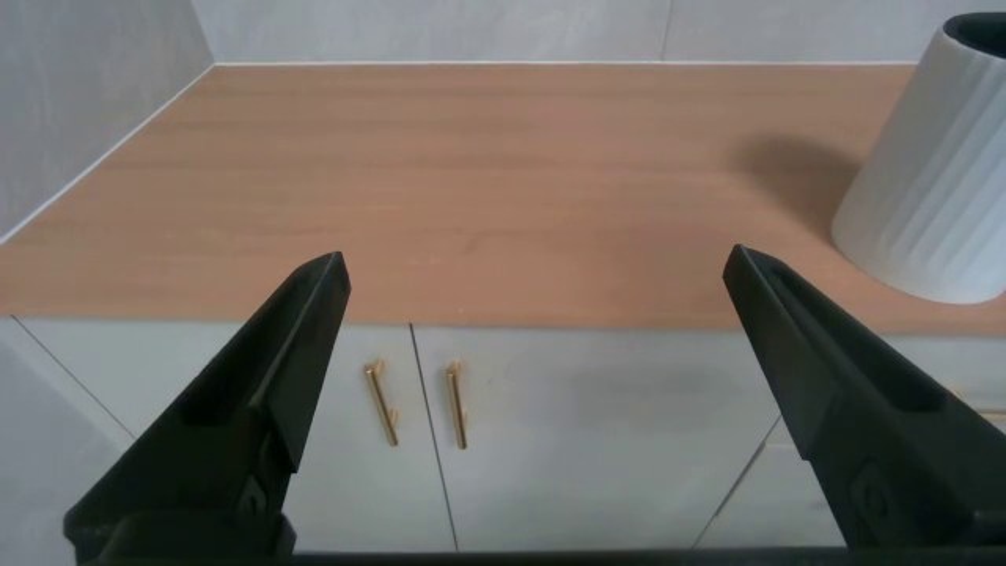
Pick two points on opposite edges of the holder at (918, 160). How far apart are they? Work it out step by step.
Actual size ≈ 19.6 cm
Edges: (918, 63), (918, 296)
Size in the image = 296 - 63 = 233 px
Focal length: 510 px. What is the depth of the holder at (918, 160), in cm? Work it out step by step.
Distance = focal length · actual size / size in the image = 510 · 19.6 / 233 = 42.9 cm
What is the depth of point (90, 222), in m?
0.557
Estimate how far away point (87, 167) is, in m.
0.636
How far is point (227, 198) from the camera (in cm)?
58.5
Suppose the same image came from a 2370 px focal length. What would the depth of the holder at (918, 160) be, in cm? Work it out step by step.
Distance = focal length · actual size / size in the image = 2370 · 19.6 / 233 = 199.4 cm
